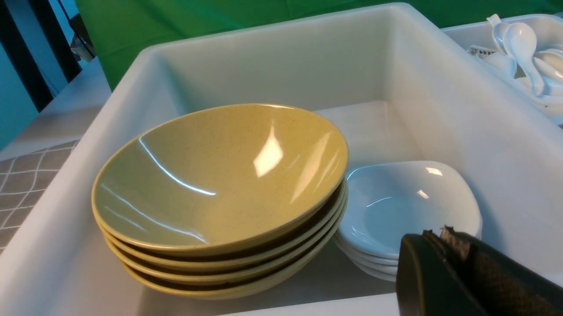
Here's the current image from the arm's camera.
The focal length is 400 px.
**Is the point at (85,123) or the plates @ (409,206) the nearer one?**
the plates @ (409,206)

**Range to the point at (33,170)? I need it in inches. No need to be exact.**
The camera is 25 in from the point at (33,170).

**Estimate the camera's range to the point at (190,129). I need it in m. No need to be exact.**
The point at (190,129) sits about 0.44 m away.

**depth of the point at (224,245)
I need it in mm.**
It's 265 mm away.

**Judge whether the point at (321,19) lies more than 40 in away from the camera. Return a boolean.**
false

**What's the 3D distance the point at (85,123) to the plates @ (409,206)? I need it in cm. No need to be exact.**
Just about 67 cm.

